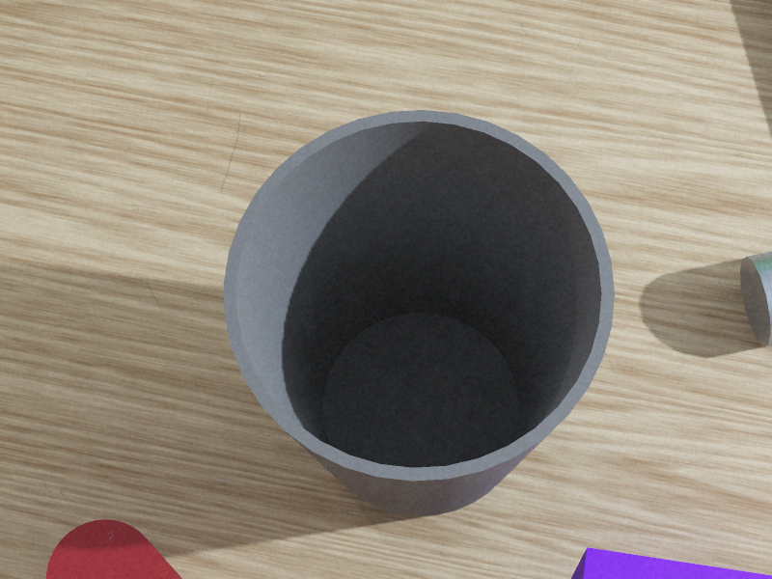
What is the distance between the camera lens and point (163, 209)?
1.692 feet

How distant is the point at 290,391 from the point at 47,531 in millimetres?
96

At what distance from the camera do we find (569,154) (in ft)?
1.70

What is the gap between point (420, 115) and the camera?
0.40 m

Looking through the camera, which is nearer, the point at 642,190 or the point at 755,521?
the point at 755,521

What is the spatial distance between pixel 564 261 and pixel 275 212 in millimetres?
72

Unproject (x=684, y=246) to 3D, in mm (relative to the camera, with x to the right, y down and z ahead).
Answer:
(90, -13, 508)

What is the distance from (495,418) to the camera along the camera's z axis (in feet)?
1.60

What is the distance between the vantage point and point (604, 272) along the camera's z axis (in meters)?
0.39

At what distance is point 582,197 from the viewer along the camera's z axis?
39.4 centimetres

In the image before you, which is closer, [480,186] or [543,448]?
[480,186]

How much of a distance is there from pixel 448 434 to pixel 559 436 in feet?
0.11

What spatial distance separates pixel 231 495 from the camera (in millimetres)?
487

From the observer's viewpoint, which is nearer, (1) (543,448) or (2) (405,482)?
(2) (405,482)

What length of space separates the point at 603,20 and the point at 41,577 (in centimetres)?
24.2

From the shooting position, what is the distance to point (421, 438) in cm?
48.7

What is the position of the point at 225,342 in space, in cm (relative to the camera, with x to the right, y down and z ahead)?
(-4.8, 1.6, 50.2)
